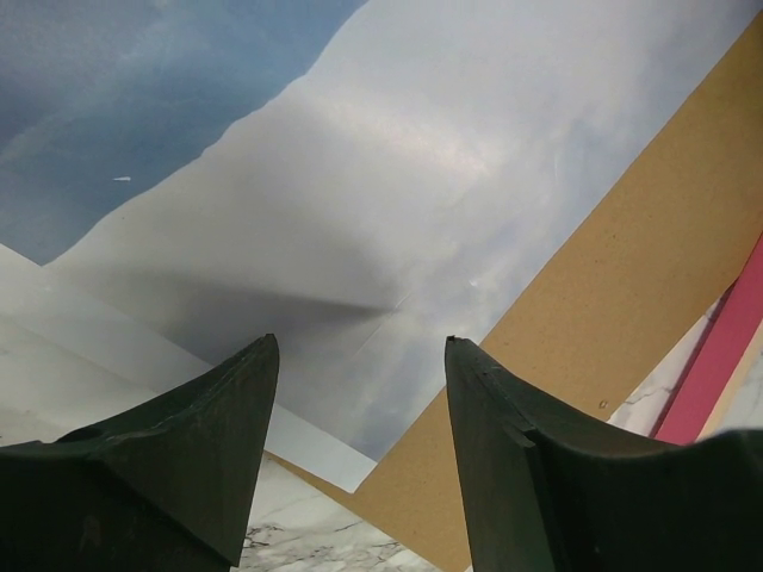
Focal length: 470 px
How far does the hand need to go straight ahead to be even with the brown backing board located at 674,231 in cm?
8.1
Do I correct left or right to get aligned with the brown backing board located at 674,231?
right
